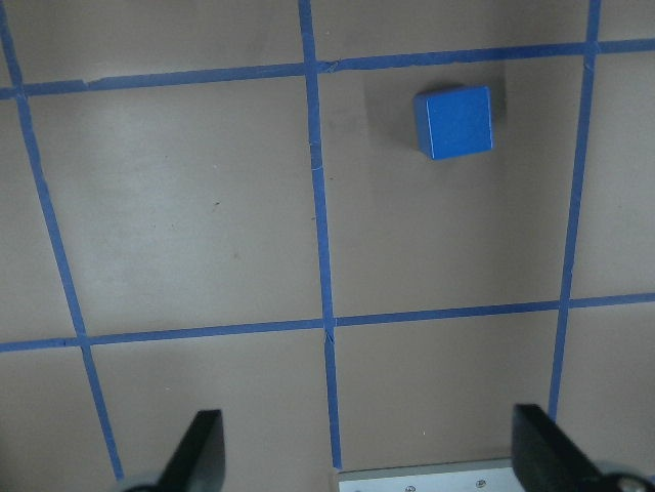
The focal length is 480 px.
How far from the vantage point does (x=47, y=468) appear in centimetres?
51.9

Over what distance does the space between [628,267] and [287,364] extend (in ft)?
1.154

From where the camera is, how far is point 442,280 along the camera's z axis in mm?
462

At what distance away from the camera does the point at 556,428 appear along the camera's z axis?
126mm

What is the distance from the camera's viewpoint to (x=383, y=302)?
1.534 ft

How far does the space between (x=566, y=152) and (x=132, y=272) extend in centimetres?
41.3

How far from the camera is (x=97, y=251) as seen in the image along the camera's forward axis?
0.440 m

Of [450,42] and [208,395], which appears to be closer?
[450,42]

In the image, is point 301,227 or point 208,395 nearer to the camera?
point 301,227

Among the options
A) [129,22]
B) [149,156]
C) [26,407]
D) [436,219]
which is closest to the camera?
[129,22]

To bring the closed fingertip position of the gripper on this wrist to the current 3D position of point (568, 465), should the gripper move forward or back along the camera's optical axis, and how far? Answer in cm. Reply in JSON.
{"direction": "back", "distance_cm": 5.0}

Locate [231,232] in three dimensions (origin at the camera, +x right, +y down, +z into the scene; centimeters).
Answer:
(-9.0, -1.4, 43.9)

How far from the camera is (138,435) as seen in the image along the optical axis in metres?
0.509

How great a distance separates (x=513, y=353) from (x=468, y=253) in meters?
0.124

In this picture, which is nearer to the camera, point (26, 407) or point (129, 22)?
point (129, 22)

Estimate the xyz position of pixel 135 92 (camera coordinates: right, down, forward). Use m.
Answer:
(-0.162, -0.129, 0.397)

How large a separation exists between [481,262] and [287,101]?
235 mm

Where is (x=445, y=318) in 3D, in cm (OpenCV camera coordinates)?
(11.7, 7.1, 47.6)

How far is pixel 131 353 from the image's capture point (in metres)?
0.475

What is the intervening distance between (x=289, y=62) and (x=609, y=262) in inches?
14.00

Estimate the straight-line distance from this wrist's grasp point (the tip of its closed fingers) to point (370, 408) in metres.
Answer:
0.367

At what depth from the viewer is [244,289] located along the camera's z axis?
0.458 meters

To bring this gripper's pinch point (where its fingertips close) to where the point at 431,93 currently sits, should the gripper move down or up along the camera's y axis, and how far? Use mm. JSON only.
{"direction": "up", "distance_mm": 179}

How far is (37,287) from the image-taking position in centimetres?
44.9

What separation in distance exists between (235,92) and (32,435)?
0.420 m

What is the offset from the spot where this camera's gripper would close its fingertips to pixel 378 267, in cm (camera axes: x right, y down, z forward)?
(3.5, -3.9, 29.5)

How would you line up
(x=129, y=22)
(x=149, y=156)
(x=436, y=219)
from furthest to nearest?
1. (x=436, y=219)
2. (x=149, y=156)
3. (x=129, y=22)
